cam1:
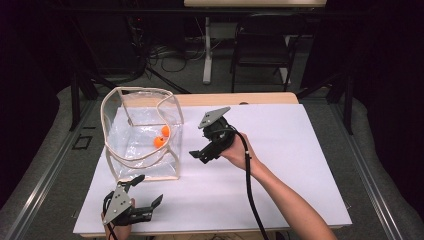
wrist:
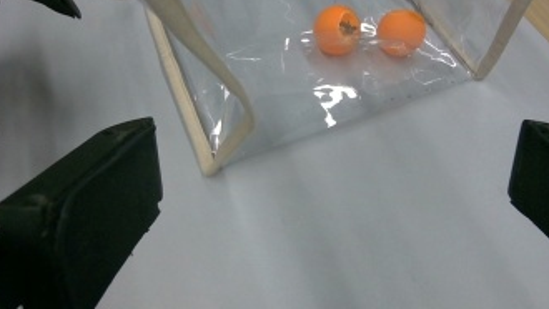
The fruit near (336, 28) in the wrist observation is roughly 40 mm across.
